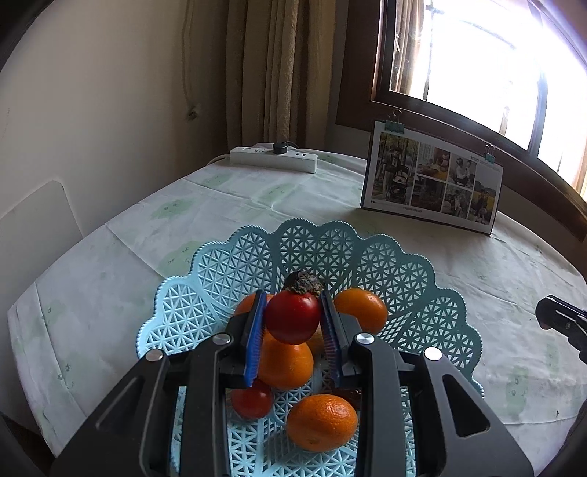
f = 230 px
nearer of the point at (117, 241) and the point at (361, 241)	the point at (361, 241)
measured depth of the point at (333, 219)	0.31 metres
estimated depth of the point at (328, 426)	0.09 metres
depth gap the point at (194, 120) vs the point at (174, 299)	0.51 metres
